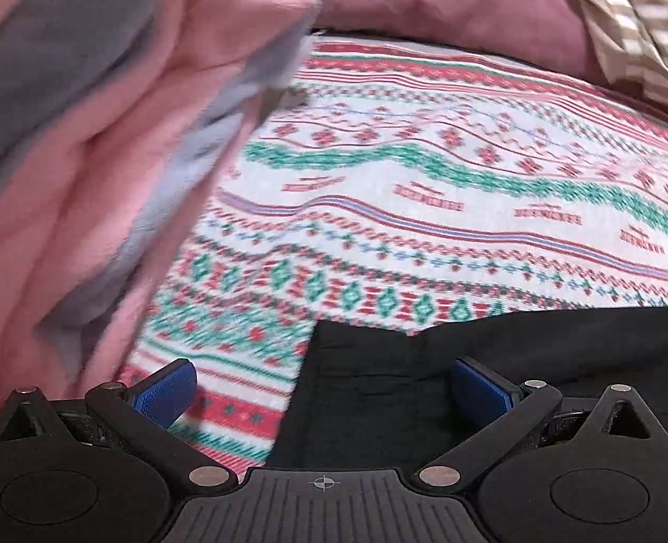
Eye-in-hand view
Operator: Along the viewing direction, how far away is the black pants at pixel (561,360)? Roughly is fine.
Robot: 0.14 m
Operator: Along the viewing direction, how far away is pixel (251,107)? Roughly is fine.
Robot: 0.25 m
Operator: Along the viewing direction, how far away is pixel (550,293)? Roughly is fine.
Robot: 0.17 m
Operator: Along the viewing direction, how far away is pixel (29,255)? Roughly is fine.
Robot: 0.13 m
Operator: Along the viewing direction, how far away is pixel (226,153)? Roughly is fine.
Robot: 0.23 m
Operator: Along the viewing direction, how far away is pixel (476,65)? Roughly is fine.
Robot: 0.28 m
